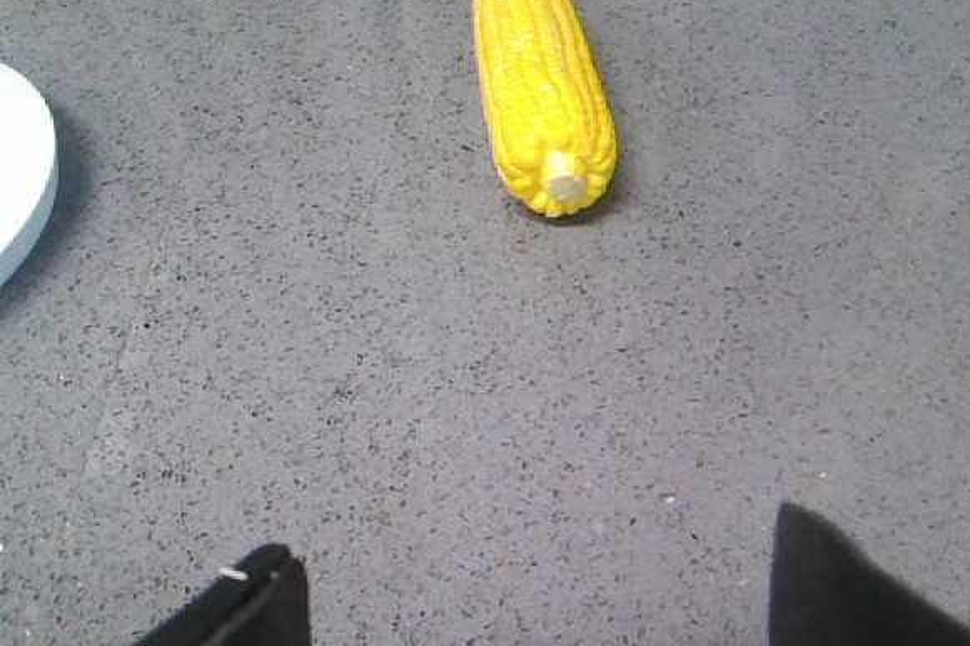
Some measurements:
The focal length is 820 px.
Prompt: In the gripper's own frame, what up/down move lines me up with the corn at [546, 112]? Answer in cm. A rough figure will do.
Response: up by 5 centimeters

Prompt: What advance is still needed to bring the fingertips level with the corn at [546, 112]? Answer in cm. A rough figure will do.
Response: approximately 24 centimeters

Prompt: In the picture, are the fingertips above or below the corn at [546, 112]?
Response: below

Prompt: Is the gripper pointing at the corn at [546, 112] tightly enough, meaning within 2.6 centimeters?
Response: no

